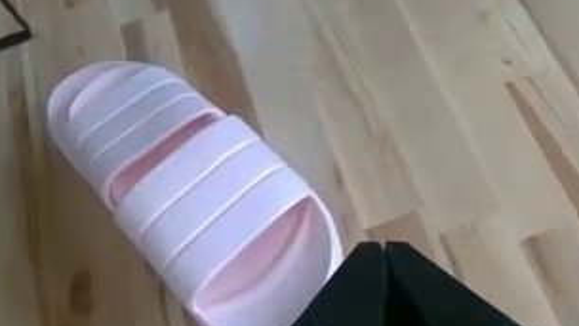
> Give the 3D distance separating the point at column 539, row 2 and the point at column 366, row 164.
19.8 cm.
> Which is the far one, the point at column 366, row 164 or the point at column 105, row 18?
The point at column 105, row 18.
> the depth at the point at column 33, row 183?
49.3 cm.
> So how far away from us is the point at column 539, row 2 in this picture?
48.3 cm.
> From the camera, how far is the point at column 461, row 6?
49.6 cm.
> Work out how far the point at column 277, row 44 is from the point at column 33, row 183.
22.0 cm.
